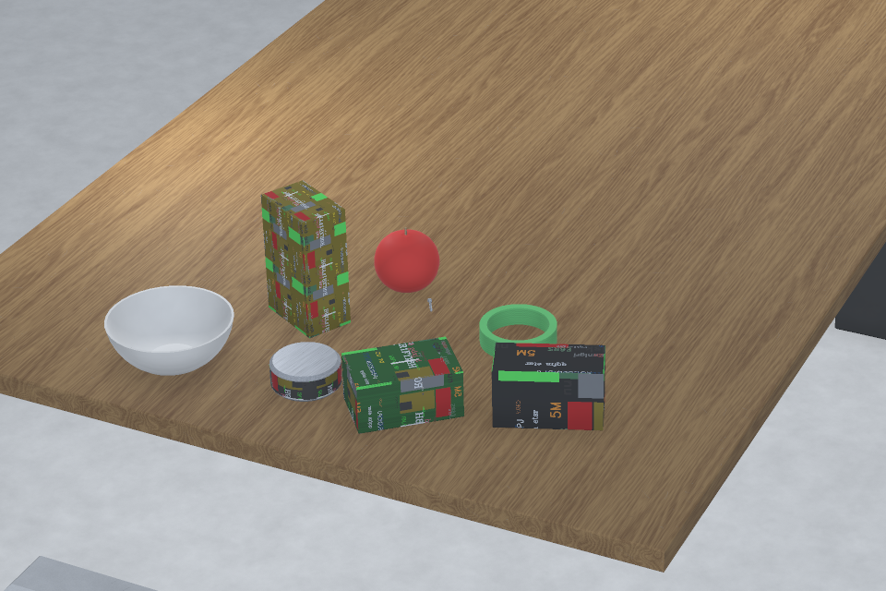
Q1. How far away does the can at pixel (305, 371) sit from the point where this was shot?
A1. 9.4 feet

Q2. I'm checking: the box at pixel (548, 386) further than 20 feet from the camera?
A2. No

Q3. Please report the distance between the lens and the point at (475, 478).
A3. 8.9 feet

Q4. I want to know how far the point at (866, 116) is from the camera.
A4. 11.4 feet

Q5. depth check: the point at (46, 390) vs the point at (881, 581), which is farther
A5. The point at (881, 581)

